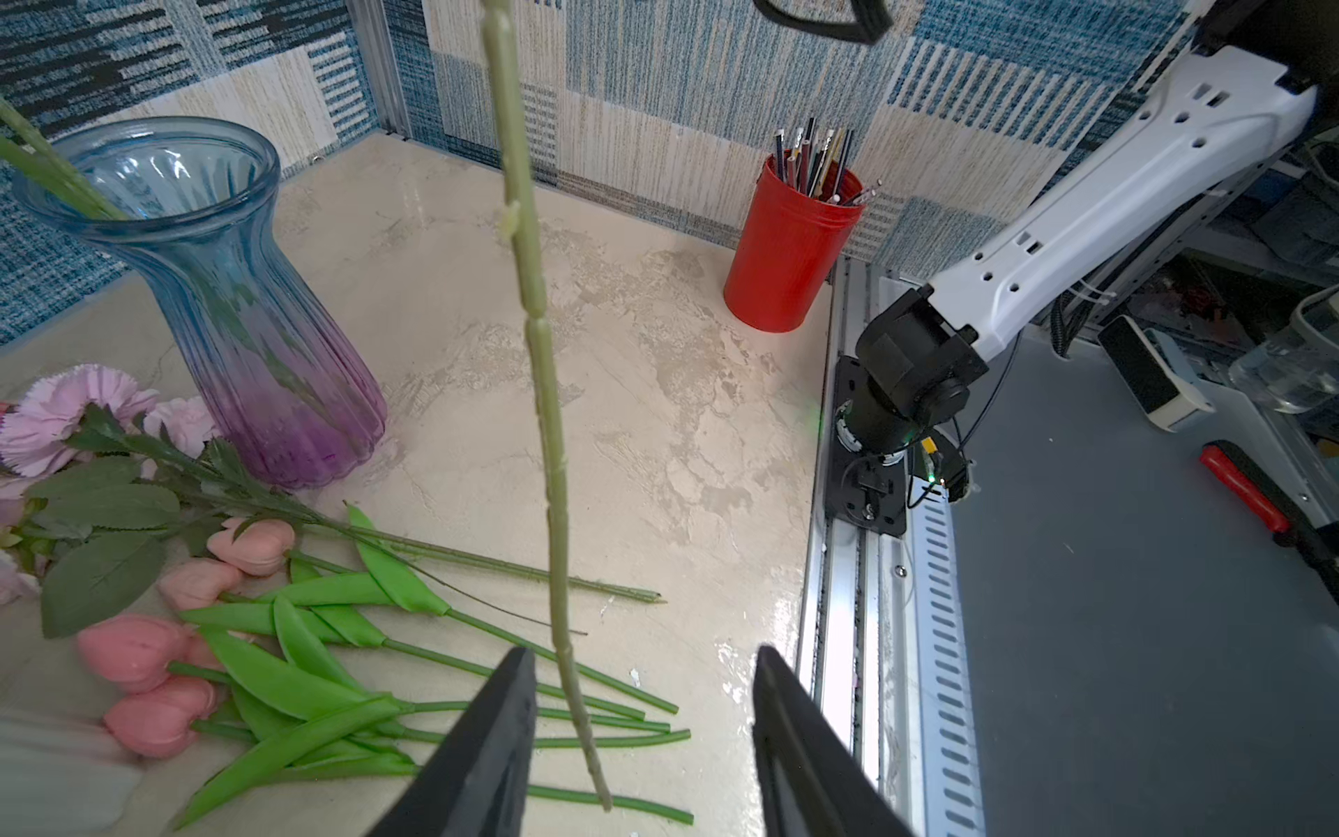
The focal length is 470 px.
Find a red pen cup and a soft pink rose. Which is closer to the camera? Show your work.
Red pen cup: pixel (797, 231), depth ≈ 46.9 cm
Soft pink rose: pixel (253, 553), depth ≈ 30.5 cm
Compare the depths: 30.5 < 46.9
Closer to the camera: soft pink rose
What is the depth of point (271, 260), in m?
0.272
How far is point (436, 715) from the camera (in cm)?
29.6
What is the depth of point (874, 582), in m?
0.392
